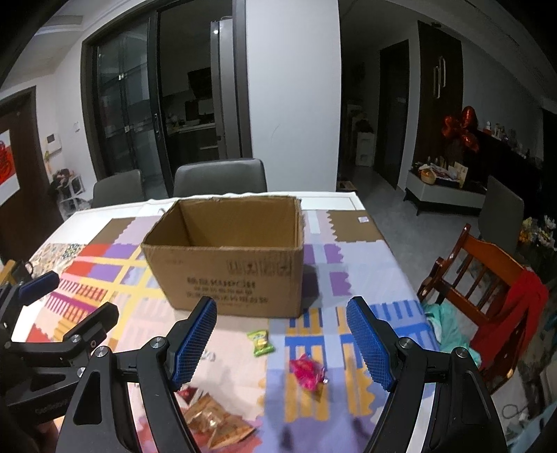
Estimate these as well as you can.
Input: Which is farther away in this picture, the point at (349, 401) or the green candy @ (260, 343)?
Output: green candy @ (260, 343)
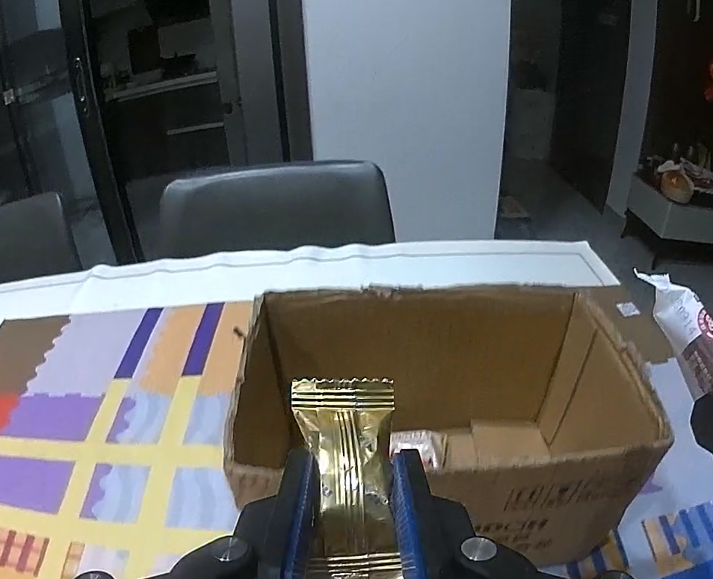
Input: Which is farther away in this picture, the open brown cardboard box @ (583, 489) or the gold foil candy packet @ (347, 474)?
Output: open brown cardboard box
